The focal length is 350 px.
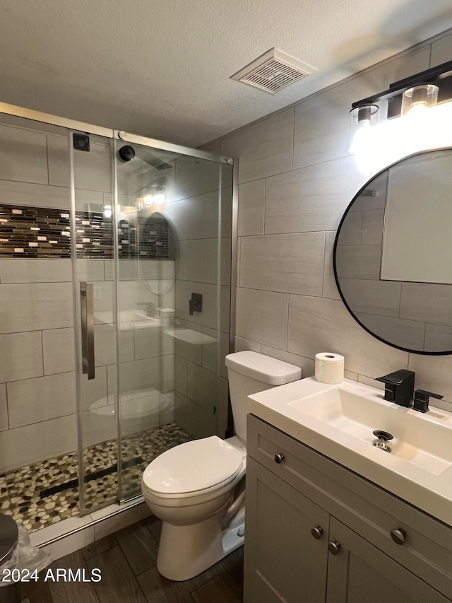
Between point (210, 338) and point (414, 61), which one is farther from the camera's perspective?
point (210, 338)

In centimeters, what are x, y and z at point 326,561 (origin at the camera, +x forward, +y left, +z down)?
(108, -31, 81)

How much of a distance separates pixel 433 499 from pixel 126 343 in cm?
162

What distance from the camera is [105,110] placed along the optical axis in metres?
1.92

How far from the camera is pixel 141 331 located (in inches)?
84.6

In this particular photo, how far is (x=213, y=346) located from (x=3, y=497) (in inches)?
60.2

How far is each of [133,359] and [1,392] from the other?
0.92m

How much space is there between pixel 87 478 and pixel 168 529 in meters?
0.66

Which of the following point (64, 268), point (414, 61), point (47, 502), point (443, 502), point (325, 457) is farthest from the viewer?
point (64, 268)

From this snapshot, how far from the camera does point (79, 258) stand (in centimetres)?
178

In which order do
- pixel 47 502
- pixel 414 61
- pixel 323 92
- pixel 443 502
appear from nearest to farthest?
pixel 443 502 → pixel 414 61 → pixel 323 92 → pixel 47 502

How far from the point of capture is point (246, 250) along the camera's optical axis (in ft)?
7.13

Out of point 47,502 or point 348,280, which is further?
point 47,502

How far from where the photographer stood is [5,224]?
2.14 metres

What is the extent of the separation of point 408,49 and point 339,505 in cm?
161

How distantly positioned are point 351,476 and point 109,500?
1.54 meters

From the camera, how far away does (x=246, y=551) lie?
1.43 m

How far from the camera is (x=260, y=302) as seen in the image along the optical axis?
208 centimetres

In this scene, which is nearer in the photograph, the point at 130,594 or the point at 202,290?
the point at 130,594

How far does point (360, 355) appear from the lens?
1.55 m

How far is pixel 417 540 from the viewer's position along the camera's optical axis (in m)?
0.86

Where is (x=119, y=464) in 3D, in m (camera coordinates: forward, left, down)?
(1.99, 0.61, 0.93)

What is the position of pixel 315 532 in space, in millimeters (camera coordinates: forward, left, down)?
(1101, -282, 730)
